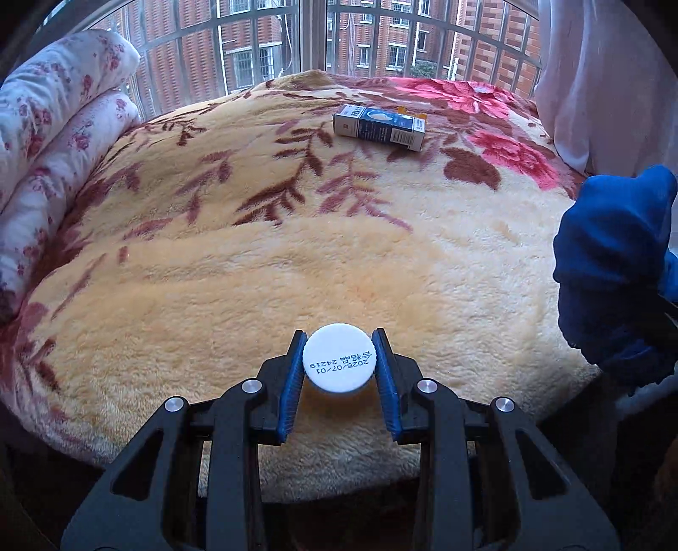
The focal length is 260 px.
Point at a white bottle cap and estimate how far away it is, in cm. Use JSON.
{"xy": [339, 357], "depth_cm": 9.9}
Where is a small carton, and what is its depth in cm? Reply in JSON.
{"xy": [378, 127], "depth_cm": 28.3}
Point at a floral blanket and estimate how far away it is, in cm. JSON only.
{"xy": [254, 276], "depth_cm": 15.6}
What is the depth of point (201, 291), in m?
0.145
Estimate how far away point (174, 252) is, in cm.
16.6
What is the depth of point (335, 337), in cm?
10.4
